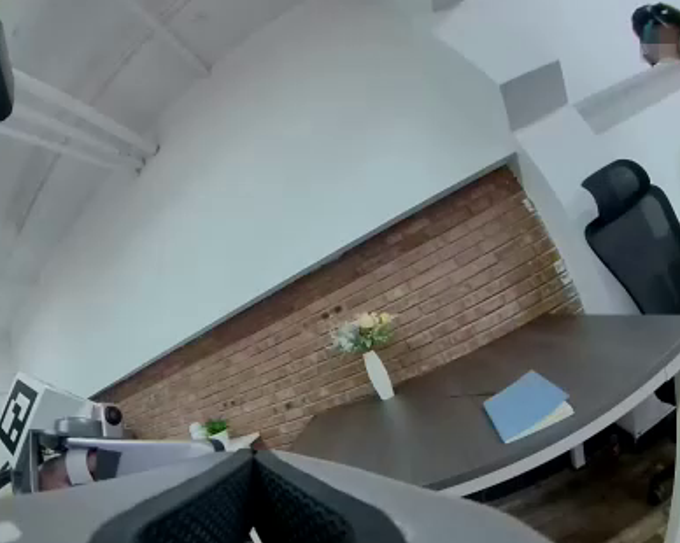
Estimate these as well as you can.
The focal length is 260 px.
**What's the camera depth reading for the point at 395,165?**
About 1.23m

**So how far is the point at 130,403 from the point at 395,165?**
About 2.35m

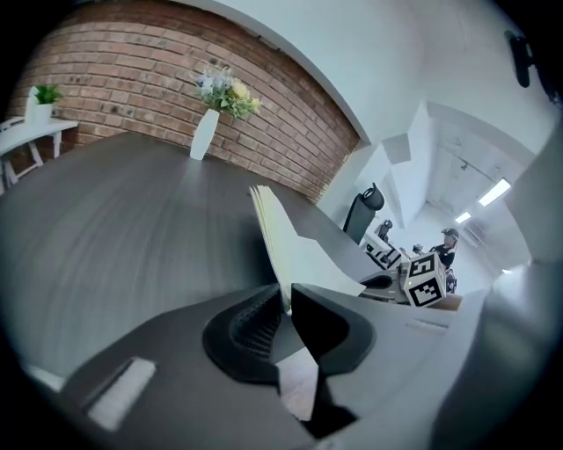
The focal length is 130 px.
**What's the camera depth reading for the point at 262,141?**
About 0.67m

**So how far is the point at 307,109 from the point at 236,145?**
About 0.48m

